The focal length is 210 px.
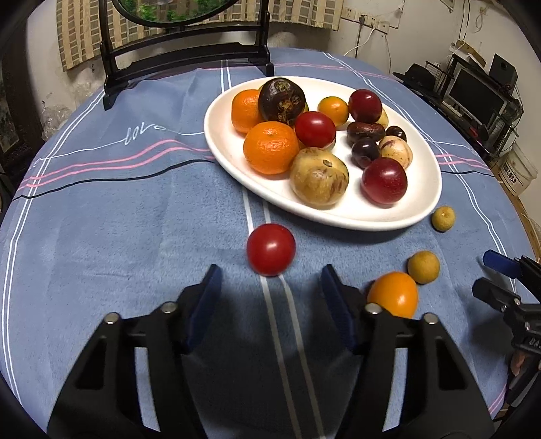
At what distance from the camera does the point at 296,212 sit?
0.122m

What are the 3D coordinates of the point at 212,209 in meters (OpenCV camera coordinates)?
(-0.044, -0.003, 0.153)

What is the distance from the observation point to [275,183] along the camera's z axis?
16.5 cm

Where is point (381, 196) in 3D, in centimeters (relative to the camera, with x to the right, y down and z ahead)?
(8.7, -1.4, 14.6)

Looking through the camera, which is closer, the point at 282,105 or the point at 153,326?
the point at 153,326

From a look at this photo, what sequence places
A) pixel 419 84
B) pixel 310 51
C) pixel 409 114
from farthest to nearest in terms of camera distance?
pixel 419 84, pixel 310 51, pixel 409 114

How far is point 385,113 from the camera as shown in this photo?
0.209m

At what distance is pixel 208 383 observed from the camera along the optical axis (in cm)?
8.5

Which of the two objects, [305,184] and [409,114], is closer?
[305,184]

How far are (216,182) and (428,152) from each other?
0.233 meters

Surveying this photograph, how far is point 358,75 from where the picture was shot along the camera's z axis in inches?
14.95

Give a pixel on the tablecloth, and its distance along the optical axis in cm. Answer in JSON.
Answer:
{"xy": [118, 236], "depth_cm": 13.0}

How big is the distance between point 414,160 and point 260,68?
1.177 ft

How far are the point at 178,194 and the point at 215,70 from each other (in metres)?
0.359

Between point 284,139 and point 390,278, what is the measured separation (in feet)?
0.394

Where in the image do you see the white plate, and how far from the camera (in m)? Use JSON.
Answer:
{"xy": [419, 209], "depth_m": 0.135}

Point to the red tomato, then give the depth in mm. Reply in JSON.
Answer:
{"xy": [271, 249], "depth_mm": 115}

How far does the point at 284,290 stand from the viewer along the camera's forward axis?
12.3 cm

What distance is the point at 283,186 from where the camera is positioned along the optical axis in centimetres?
16.5

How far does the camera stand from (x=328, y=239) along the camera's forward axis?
0.147 m
